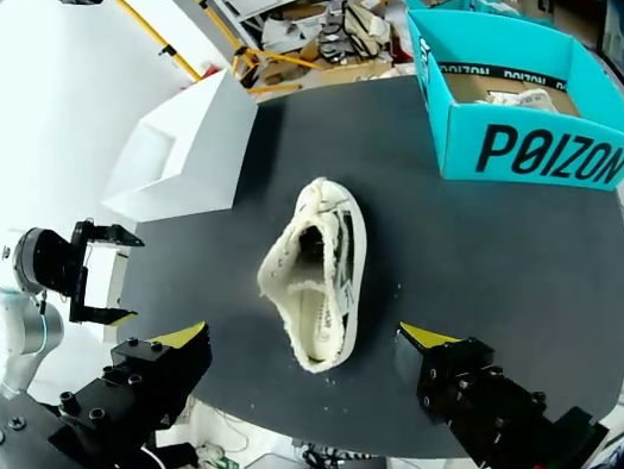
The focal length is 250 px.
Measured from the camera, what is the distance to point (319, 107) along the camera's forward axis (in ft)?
1.599

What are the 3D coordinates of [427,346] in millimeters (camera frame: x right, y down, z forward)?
(39, 37, 72)

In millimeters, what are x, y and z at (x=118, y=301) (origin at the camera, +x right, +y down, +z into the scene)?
(-904, 309, 885)

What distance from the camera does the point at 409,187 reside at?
357 mm

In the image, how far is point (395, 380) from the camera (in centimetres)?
27.3

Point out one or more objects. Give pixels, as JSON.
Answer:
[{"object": "teal shoebox", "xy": [541, 149]}]

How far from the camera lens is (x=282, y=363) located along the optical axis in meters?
0.336

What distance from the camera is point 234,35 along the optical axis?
1.667 meters

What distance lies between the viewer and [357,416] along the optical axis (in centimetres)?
27.1

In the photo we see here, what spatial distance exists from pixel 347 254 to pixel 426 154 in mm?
217

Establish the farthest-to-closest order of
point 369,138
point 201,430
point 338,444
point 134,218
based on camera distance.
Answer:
1. point 201,430
2. point 134,218
3. point 369,138
4. point 338,444

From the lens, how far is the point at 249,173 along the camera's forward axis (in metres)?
0.494

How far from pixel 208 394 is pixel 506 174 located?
610 millimetres

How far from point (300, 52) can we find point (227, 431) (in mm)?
2833

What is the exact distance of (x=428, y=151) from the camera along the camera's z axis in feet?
1.190

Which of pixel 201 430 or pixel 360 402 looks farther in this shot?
pixel 201 430

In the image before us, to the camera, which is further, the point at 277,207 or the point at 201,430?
the point at 201,430

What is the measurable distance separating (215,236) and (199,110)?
0.373 m
